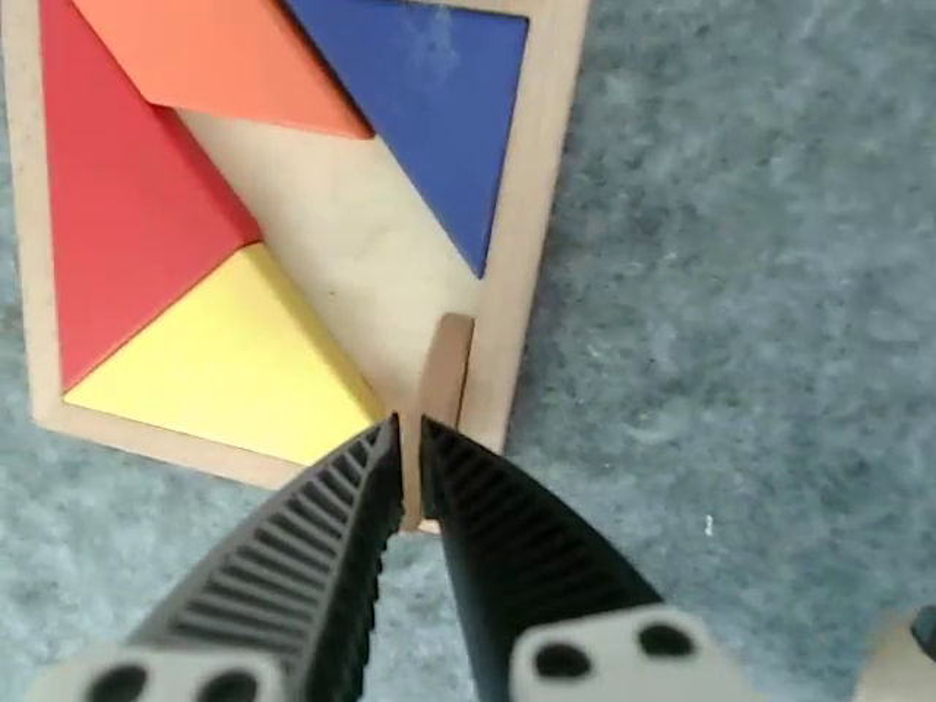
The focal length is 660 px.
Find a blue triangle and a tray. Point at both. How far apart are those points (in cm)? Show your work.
Blue triangle: pixel (432, 103), depth: about 12.5 cm
Tray: pixel (549, 192), depth: about 12.7 cm
Gap across the image: about 2.8 cm
Depth gap = 12.7 - 12.5 = 0.2 cm
Distance = sqrt(gap across the image^2 + depth gap^2) = sqrt(2.8^2 + 0.2^2) = 2.8 cm
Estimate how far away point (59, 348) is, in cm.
16.2
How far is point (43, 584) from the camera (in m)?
0.203
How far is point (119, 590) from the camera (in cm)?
19.6
